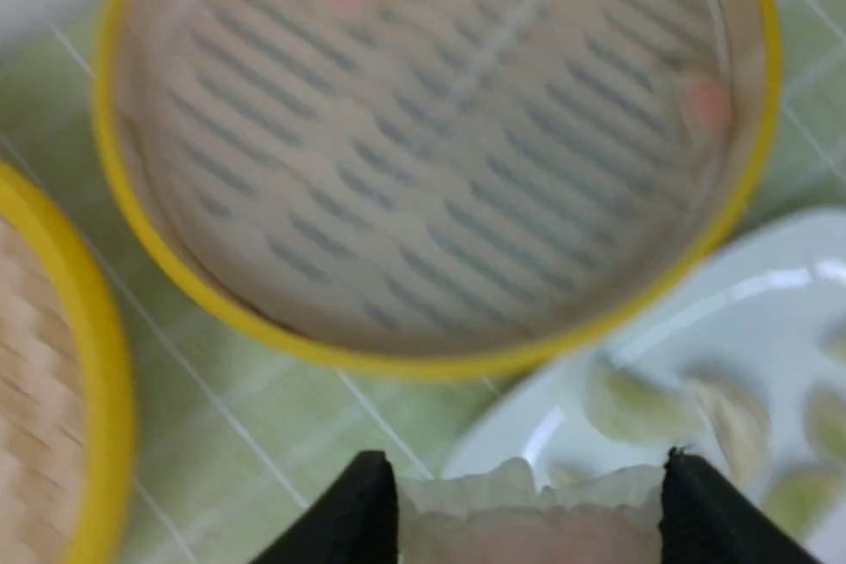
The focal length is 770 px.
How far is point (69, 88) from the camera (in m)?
0.34
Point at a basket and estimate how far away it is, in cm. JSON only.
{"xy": [423, 178], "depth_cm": 31.9}
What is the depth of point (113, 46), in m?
0.28
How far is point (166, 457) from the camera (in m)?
0.33
